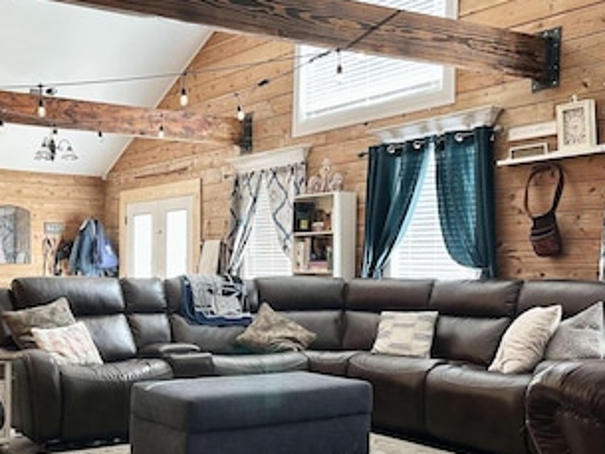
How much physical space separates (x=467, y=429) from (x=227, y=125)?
4799 millimetres

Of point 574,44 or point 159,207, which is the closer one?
point 574,44

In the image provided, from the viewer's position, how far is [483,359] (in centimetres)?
539

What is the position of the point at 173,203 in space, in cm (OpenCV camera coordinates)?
(-156, -28, 985)

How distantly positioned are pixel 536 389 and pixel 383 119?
18.8 feet

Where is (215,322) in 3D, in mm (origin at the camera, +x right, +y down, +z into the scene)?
(-662, 720, 6135)

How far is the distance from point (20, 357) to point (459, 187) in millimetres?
3489

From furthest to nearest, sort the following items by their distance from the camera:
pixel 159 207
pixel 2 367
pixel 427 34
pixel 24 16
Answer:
pixel 159 207 → pixel 24 16 → pixel 427 34 → pixel 2 367

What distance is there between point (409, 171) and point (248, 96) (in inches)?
104

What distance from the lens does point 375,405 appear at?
17.6 feet

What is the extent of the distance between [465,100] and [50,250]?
6.31 meters

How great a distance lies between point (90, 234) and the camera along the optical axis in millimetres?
10579

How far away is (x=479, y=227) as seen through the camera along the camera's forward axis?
6240 mm

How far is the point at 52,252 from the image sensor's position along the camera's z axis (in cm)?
1073

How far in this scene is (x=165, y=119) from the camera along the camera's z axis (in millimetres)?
8441

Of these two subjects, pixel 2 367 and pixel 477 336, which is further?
pixel 477 336

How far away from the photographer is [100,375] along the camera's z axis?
4753 millimetres

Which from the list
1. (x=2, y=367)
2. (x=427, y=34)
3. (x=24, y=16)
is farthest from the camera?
(x=24, y=16)

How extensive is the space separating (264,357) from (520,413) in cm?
186

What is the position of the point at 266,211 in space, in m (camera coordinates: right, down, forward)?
(-0.38, -0.15, 8.51)

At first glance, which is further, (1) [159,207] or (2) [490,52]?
(1) [159,207]

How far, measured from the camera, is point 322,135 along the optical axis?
7.80 m

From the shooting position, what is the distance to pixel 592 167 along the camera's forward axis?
5.66m
